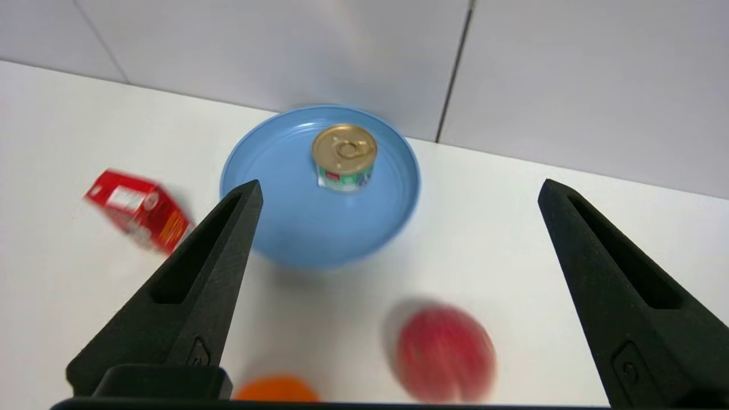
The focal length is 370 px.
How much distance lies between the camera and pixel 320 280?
1.126 feet

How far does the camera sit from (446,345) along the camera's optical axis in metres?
0.247

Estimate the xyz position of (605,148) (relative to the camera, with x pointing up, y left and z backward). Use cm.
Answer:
(6.2, -25.0, -38.6)

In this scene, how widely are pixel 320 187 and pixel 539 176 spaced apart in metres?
0.245

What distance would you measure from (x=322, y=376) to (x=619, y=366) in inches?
10.28

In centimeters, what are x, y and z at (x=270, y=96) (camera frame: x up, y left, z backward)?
(13.2, 11.6, -43.8)

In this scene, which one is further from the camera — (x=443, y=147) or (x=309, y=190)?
(x=443, y=147)

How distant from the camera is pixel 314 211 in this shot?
378 millimetres

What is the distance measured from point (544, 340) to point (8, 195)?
0.550 metres

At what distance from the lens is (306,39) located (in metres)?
0.361

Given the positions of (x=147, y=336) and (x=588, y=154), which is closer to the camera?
(x=147, y=336)

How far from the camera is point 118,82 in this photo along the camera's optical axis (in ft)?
1.574

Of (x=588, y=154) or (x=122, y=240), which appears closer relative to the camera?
(x=122, y=240)

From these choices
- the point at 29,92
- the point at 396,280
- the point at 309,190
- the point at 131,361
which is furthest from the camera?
the point at 29,92

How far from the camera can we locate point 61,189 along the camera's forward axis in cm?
39.0

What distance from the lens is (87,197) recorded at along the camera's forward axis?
283 mm

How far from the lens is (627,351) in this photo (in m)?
0.075

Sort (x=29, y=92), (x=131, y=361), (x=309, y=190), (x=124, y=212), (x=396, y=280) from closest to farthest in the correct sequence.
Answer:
(x=131, y=361)
(x=124, y=212)
(x=396, y=280)
(x=309, y=190)
(x=29, y=92)

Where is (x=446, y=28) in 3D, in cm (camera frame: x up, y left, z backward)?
(15.5, -6.8, -31.8)

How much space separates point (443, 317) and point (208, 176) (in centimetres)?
29.2

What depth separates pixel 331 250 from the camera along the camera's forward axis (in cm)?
35.4

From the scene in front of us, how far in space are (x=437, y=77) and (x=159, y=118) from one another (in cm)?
33.4

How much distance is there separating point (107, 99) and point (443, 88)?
41.6cm
